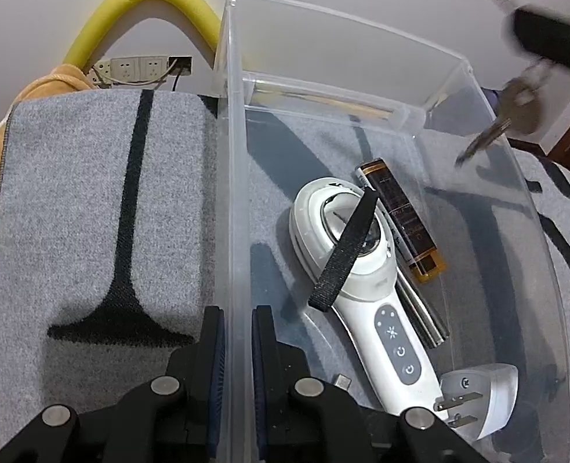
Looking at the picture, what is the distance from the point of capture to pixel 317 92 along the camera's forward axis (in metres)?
0.22

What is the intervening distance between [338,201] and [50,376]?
0.15 m

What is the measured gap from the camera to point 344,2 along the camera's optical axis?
0.89 m

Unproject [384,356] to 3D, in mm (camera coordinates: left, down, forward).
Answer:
(-46, 56, 152)

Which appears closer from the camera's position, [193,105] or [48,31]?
[193,105]

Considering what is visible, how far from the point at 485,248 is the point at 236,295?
155mm

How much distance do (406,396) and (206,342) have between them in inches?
4.19

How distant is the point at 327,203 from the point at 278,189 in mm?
47

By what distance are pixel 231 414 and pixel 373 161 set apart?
0.557 feet

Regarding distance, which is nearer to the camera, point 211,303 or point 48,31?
point 211,303

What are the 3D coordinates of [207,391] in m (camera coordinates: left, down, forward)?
(0.017, 0.037, 0.076)

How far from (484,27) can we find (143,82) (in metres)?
1.23

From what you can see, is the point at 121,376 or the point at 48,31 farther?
the point at 48,31

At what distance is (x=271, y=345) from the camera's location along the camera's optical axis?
0.309 feet

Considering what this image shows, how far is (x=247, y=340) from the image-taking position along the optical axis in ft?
0.33

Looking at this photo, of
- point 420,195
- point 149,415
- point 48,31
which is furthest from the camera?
point 48,31

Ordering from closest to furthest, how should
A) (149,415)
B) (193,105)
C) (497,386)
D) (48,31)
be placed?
1. (149,415)
2. (497,386)
3. (193,105)
4. (48,31)

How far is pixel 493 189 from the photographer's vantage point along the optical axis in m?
0.18

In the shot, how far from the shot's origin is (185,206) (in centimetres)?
17.5

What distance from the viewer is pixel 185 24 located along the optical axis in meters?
0.84

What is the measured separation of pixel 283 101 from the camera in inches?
8.64

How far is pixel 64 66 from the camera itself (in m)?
0.35

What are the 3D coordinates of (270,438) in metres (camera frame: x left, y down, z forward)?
(0.002, 0.044, 0.066)
